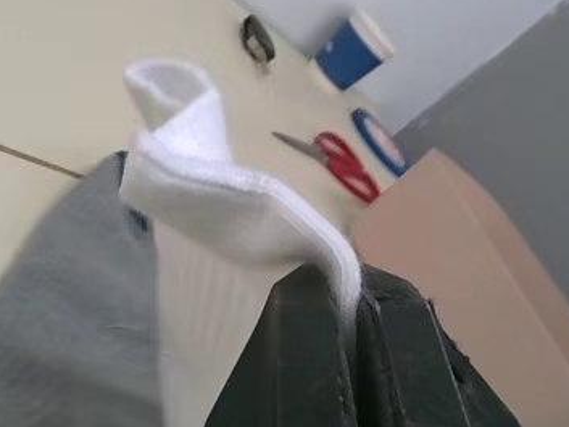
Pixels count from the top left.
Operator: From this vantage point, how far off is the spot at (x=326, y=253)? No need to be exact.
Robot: 3 inches
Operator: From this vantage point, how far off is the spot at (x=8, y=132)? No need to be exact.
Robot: 11 inches
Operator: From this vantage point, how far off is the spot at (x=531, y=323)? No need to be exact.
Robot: 16 inches
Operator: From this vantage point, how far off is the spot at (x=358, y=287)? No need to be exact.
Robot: 3 inches
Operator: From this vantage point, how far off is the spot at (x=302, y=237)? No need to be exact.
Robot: 3 inches
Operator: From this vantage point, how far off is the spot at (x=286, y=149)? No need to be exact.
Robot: 22 inches
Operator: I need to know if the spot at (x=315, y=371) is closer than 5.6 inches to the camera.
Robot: yep
